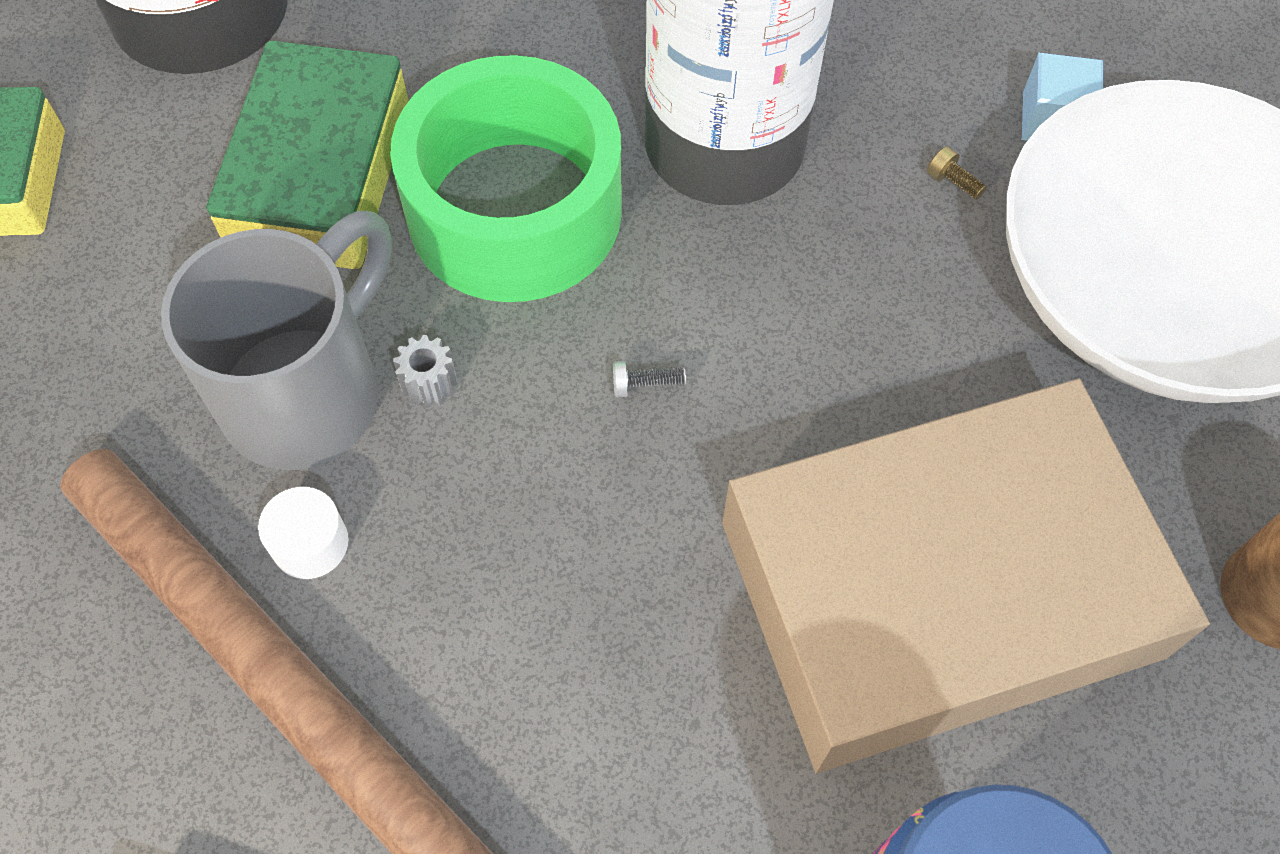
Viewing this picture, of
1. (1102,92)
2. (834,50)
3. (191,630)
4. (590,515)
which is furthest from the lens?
(834,50)

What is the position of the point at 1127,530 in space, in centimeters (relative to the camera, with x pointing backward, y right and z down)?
(-48.8, 18.0, 3.8)

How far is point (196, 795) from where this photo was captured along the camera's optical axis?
0.487 m

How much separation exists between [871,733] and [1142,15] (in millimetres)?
409

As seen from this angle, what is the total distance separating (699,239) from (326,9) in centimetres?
22.8

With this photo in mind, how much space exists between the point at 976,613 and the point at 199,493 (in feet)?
1.018

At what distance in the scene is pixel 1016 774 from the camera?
0.492 m

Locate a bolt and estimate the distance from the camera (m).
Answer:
(644,377), 0.554 m

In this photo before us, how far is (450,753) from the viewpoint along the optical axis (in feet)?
1.621

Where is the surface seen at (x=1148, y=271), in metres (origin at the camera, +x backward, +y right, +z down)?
(-0.587, 0.226, -0.069)

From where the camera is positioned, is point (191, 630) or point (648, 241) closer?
point (191, 630)

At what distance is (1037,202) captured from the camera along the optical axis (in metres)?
0.584

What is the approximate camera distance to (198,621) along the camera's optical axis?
0.492m

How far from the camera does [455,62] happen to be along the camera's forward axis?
25.30 inches

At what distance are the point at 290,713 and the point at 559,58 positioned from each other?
0.340 meters

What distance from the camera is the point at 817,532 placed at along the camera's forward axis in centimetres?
48.6

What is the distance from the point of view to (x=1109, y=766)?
1.619ft

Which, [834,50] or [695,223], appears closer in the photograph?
[695,223]
